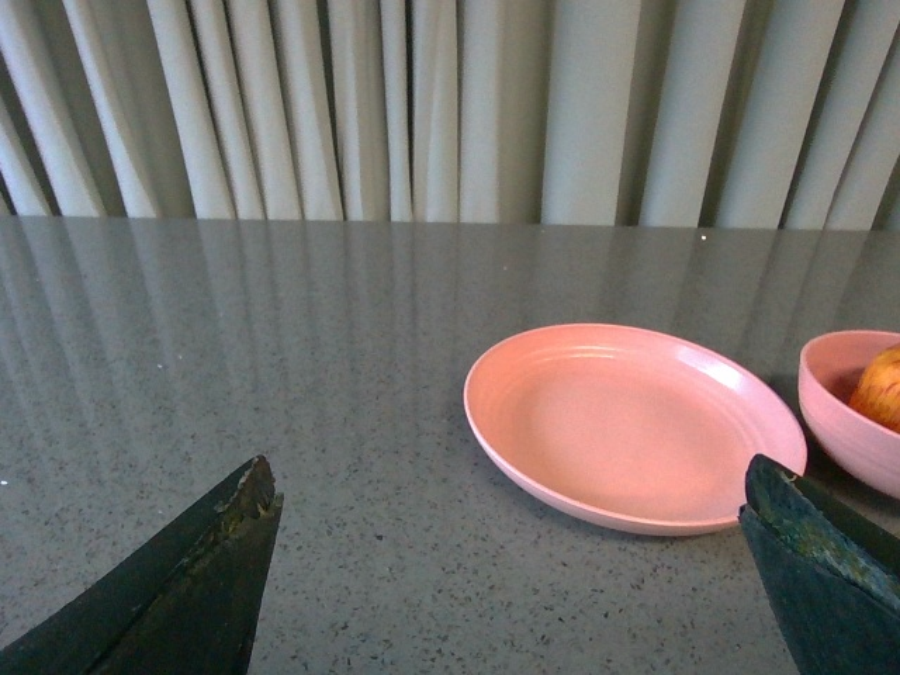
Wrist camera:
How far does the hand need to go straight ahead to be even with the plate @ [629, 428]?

0.202 meters.

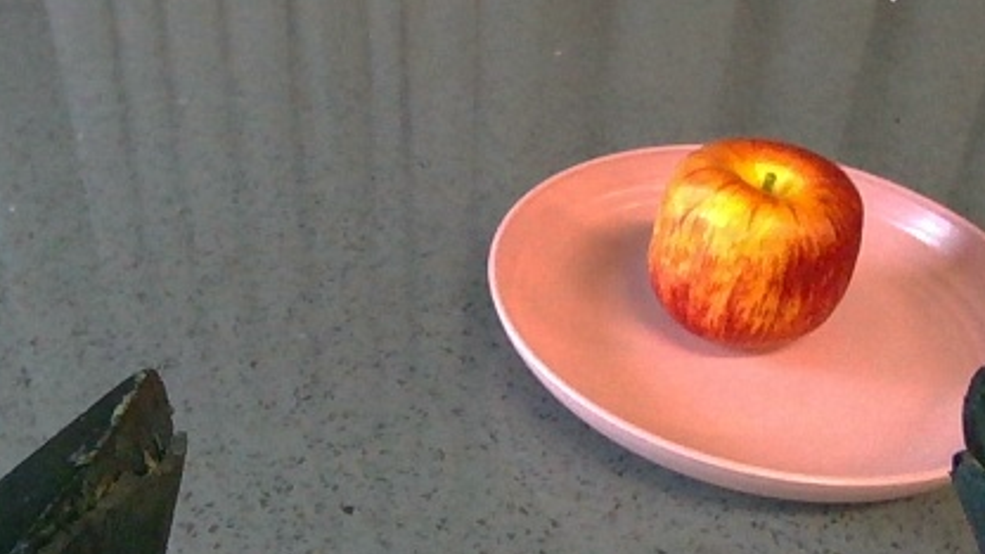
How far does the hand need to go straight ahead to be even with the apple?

0.170 meters.

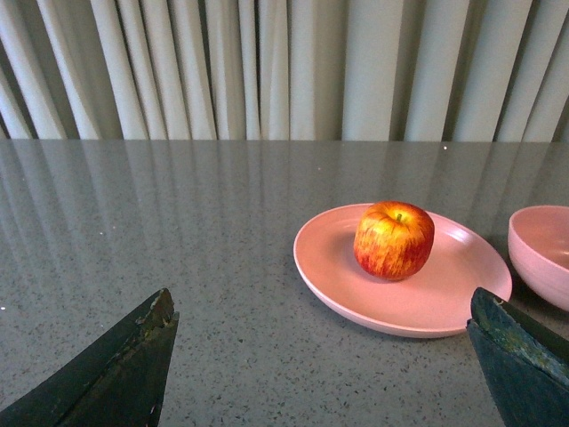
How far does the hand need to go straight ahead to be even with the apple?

0.172 meters.

